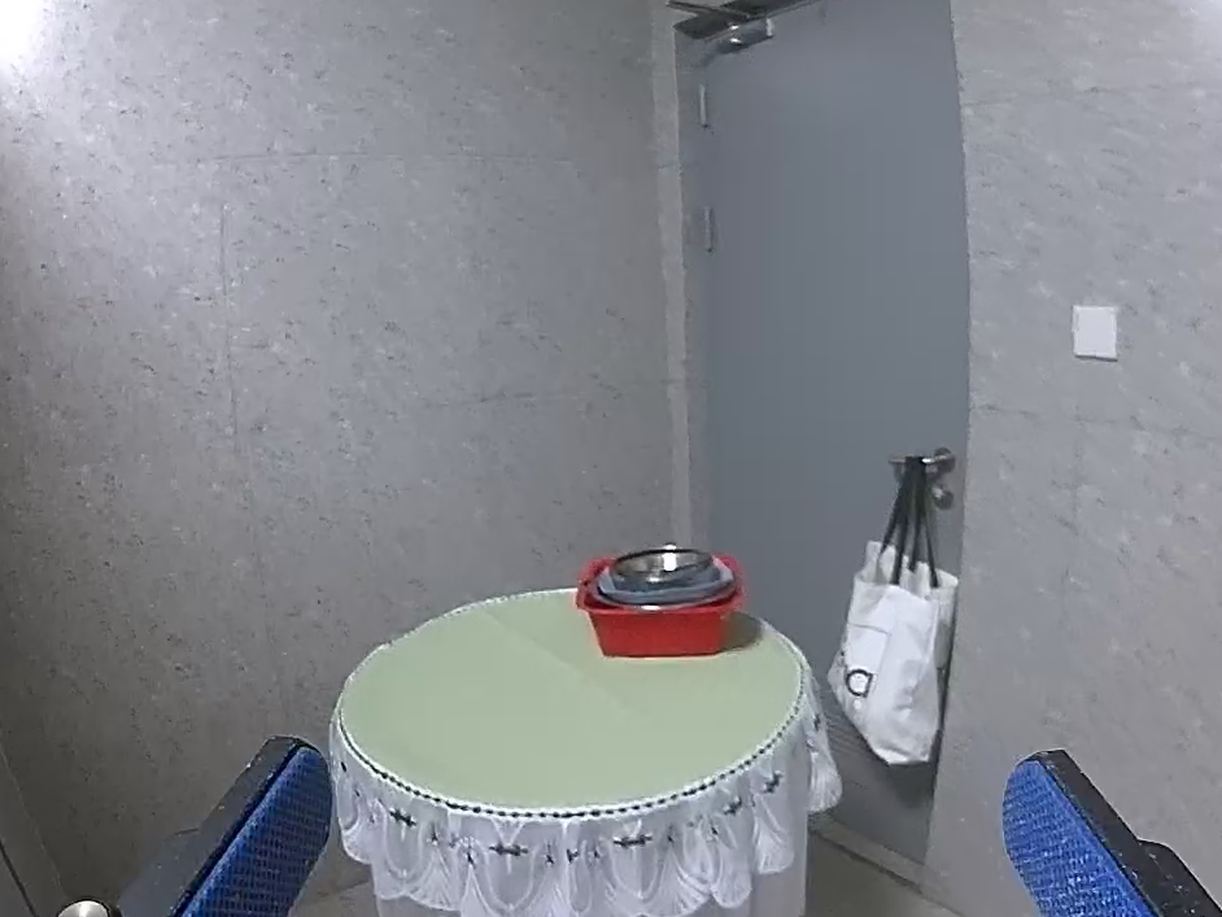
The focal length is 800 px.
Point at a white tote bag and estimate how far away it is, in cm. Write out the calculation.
Location: (887, 676)
Endpoints: (871, 747), (921, 563)
Apparent size = sqrt((921 - 871)**2 + (747 - 563)**2) = 191 px
Physical size ~ 41.0 cm
Distance from the camera = focal length * physical size / apparent size = 800 * 41.0 / 191 = 171.7 cm
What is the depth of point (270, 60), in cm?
137.2
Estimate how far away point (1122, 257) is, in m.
1.168
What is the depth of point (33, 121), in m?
1.080
